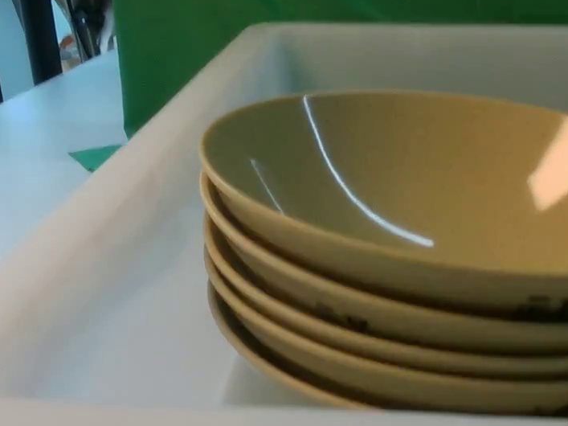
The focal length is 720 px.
farther item, the point at x=69, y=271 vs the point at x=428, y=18:
The point at x=428, y=18
farther item, the point at x=463, y=20 vs the point at x=18, y=161:
The point at x=18, y=161
farther item, the point at x=150, y=273 vs the point at x=449, y=55:
The point at x=449, y=55
the point at x=436, y=47 distance from viewpoint:
58.8 cm
